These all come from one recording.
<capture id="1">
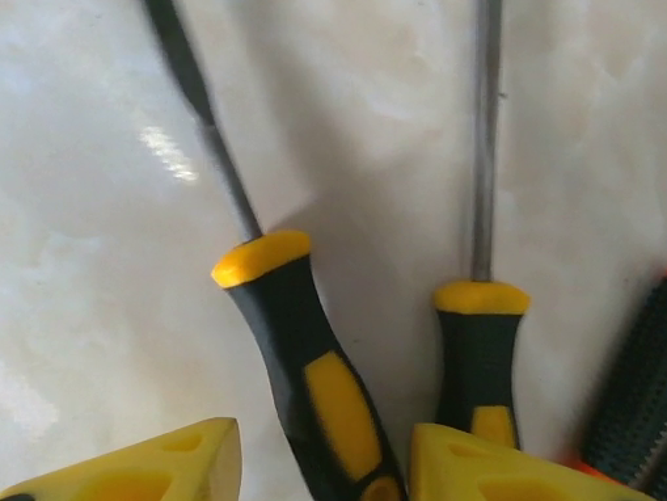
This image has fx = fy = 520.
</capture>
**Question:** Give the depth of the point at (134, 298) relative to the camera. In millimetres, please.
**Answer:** 93 millimeters.

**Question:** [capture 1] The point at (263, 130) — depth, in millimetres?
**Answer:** 96 millimeters.

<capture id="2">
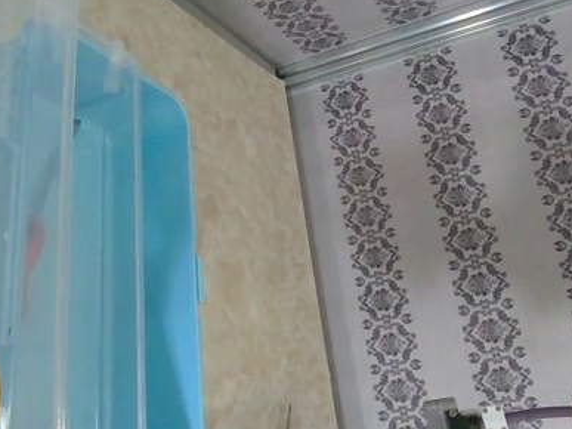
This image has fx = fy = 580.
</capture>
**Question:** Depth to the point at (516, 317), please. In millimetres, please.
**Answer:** 745 millimeters.

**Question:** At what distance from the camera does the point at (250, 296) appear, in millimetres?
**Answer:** 622 millimeters.

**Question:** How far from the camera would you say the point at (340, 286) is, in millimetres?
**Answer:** 845 millimeters.

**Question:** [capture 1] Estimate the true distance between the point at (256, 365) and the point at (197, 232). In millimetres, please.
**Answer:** 28 millimeters.

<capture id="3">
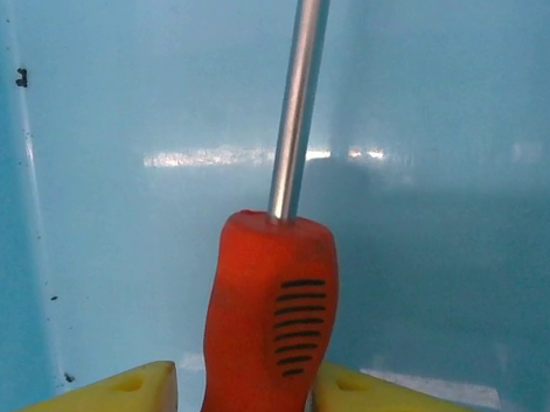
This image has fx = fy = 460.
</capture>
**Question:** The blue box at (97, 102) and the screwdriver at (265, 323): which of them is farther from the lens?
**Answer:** The blue box.

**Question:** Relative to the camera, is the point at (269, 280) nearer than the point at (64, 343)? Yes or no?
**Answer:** Yes.

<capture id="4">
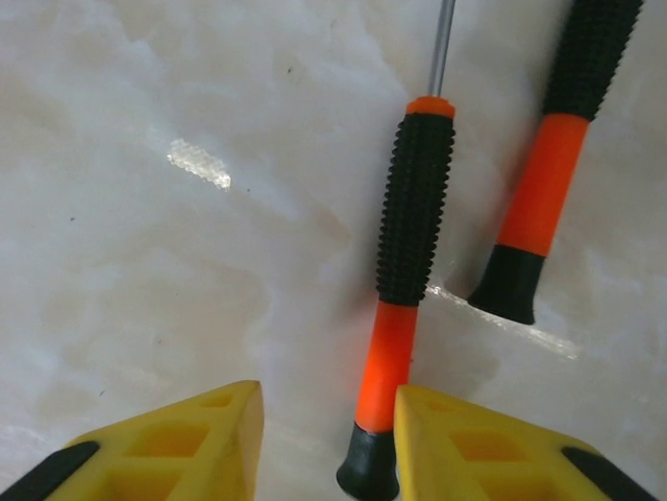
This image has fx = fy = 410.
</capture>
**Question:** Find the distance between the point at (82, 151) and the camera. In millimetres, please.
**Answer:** 93 millimeters.

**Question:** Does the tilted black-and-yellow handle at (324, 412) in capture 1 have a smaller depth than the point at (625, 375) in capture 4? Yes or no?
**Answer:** Yes.

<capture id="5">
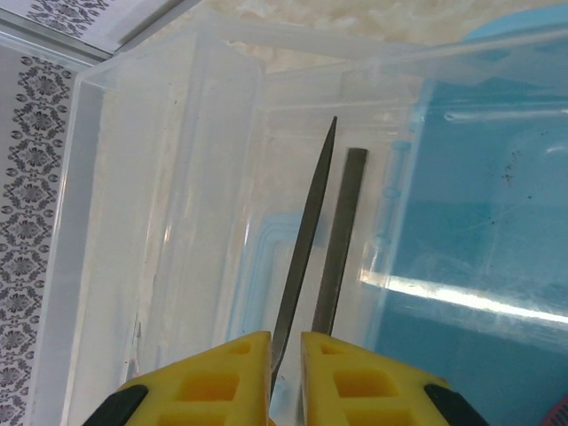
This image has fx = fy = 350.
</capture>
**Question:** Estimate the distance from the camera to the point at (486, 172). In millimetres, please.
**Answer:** 153 millimeters.

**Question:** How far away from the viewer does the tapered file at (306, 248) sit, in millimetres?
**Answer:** 220 millimeters.

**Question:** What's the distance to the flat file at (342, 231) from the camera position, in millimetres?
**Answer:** 204 millimeters.

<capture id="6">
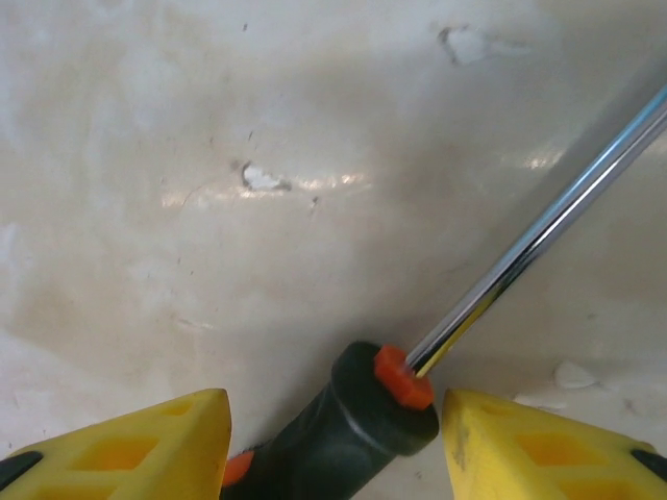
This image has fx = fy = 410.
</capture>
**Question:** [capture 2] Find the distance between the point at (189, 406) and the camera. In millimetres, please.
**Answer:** 380 millimeters.

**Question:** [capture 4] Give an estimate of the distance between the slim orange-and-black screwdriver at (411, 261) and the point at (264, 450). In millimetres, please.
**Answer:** 63 millimeters.

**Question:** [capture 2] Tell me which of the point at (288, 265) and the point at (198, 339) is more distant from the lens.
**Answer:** The point at (288, 265).

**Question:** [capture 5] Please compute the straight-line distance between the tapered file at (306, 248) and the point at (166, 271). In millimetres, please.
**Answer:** 194 millimeters.

